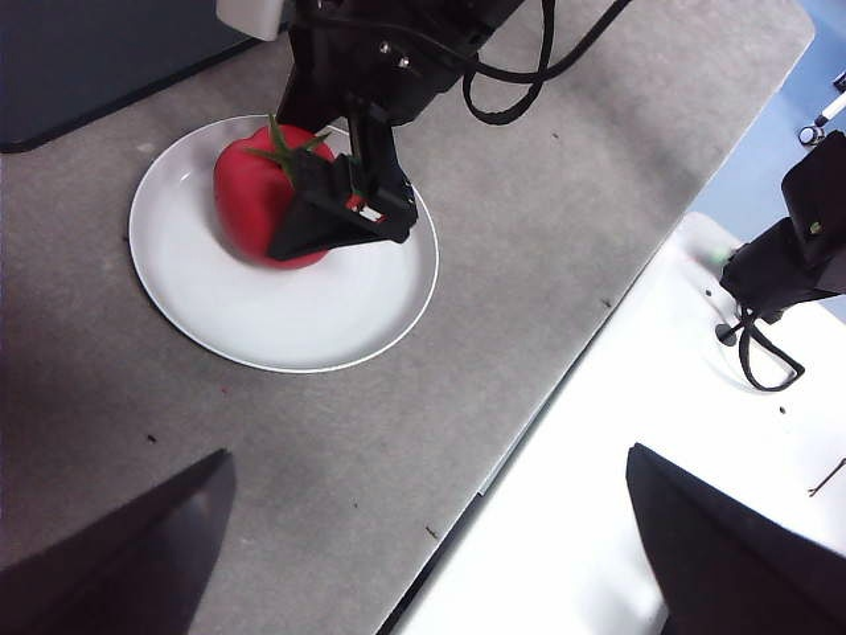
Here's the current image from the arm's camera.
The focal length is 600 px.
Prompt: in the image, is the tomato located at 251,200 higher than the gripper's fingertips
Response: yes

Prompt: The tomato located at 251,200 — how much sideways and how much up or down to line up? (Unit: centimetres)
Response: 9.9 cm left, 1.6 cm up

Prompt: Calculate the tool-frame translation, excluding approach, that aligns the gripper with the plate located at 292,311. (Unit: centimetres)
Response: 8.7 cm left, 5.4 cm down

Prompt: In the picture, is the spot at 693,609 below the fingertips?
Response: yes

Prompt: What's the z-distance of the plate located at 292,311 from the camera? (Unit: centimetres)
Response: 36.9 cm

